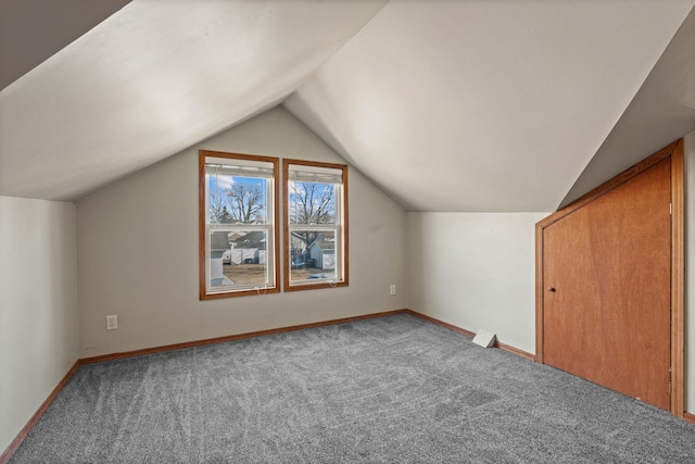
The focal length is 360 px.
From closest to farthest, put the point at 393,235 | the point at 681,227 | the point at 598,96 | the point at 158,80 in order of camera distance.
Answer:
the point at 158,80 → the point at 598,96 → the point at 681,227 → the point at 393,235

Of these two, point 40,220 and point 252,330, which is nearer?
point 40,220

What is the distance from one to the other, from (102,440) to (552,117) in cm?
315

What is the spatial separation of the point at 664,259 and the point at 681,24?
1506 mm

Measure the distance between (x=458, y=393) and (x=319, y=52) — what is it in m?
2.53

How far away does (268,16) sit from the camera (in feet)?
4.85

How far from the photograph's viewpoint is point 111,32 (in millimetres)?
915

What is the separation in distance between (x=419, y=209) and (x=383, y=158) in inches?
42.6

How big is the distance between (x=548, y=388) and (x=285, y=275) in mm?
2633

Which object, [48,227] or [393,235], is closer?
[48,227]

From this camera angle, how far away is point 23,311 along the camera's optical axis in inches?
80.8

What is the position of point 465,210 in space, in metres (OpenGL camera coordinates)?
(1.25, 0.23, -3.84)

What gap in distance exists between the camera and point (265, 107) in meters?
3.44

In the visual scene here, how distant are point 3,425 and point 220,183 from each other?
245 cm

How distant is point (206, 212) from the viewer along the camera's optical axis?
3643mm

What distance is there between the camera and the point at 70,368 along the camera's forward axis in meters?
2.83

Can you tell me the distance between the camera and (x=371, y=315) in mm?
4535

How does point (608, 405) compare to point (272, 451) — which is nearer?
point (272, 451)

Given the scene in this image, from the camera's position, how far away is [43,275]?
7.78ft

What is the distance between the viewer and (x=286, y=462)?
1846 mm

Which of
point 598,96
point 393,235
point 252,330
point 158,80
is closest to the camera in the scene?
point 158,80

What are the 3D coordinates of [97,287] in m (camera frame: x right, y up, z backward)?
(-2.18, -0.48, -3.14)

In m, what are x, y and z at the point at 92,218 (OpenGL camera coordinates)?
(-2.21, 0.11, -3.13)
